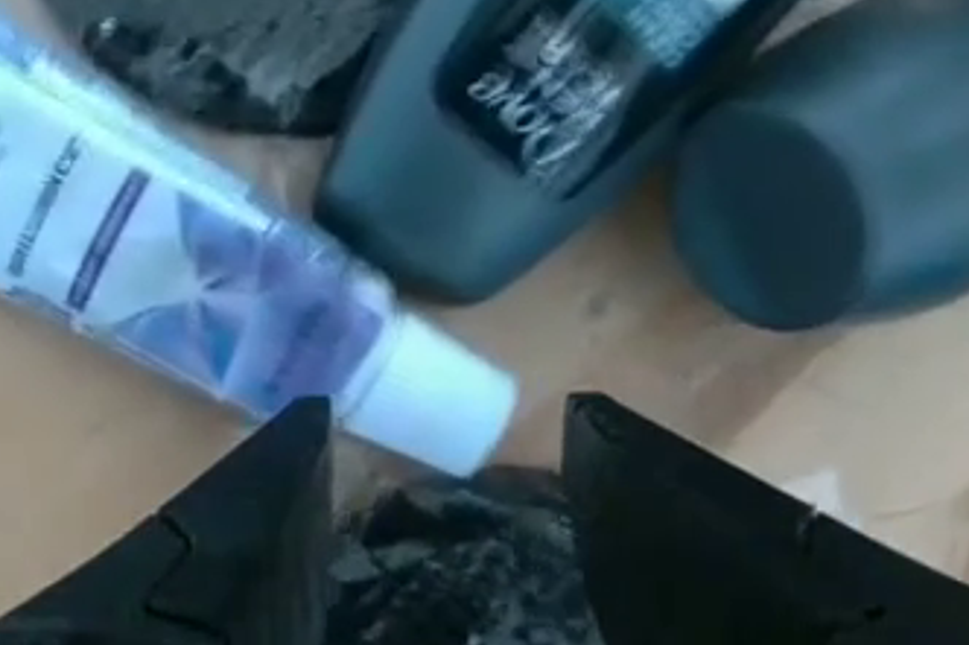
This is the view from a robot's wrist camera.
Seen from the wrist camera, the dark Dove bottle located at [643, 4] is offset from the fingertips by 1 inch to the right.
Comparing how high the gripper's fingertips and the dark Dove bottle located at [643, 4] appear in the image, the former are lower.
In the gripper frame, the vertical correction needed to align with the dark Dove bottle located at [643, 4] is 2 inches up.
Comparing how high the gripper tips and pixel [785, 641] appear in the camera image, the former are higher.
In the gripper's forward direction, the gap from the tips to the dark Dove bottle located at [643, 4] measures 1 inch.
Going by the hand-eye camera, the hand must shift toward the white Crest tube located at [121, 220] up.
